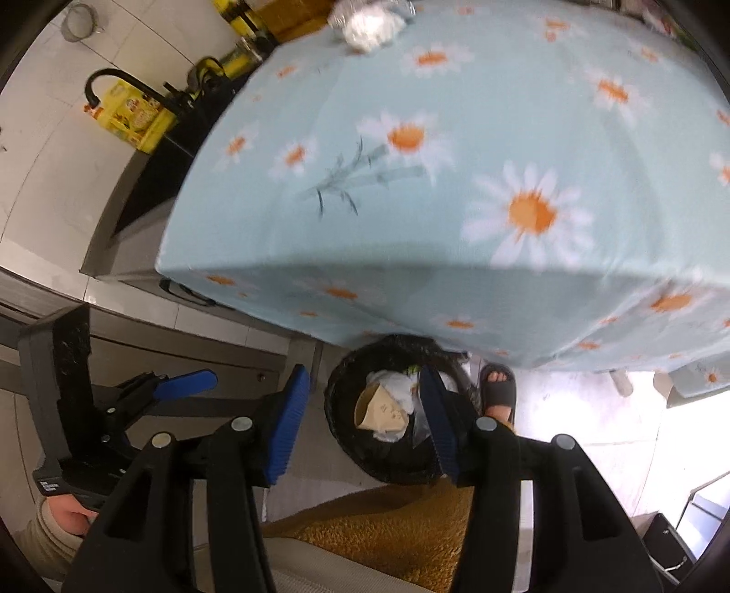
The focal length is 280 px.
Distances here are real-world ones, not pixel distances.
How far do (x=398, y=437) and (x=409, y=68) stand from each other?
0.545m

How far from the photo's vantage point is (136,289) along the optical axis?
0.563 metres

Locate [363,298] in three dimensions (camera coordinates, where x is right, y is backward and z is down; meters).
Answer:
(0.001, -0.185, -0.003)

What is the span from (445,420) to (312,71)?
0.309 metres

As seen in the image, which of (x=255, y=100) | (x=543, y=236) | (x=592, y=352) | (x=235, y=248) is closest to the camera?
(x=543, y=236)

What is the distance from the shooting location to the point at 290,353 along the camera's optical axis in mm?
1158

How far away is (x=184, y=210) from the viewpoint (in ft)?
0.718

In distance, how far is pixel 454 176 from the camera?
0.110 meters

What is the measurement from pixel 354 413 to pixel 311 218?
0.435 metres

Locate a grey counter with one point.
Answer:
(114, 219)

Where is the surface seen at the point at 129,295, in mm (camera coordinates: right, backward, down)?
(-608, -545, -19)

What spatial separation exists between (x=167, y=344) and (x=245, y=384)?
368mm

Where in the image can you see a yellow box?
[132, 119]

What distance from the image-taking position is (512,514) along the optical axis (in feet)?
0.141

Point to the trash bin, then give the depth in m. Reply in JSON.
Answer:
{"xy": [346, 438], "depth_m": 0.450}

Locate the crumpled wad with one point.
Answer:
(369, 23)

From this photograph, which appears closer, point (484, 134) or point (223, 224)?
point (484, 134)

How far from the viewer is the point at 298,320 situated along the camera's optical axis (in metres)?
0.368

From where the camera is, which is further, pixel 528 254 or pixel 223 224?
pixel 223 224

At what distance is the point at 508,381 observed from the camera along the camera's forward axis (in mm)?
775

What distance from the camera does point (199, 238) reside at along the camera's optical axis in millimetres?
188
